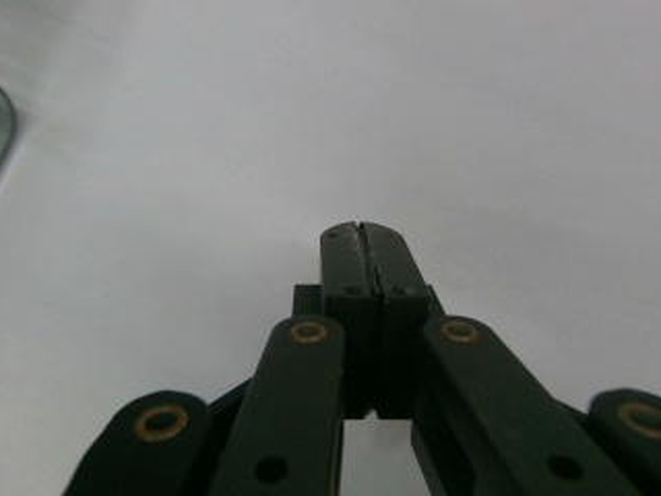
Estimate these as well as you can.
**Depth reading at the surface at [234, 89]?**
around 153 mm

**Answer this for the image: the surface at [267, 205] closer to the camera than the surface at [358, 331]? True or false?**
false

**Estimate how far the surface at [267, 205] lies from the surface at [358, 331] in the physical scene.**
around 76 mm

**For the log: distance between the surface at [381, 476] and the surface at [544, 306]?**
around 68 mm

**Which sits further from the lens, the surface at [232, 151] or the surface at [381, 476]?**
the surface at [232, 151]

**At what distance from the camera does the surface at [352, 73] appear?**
around 149 mm

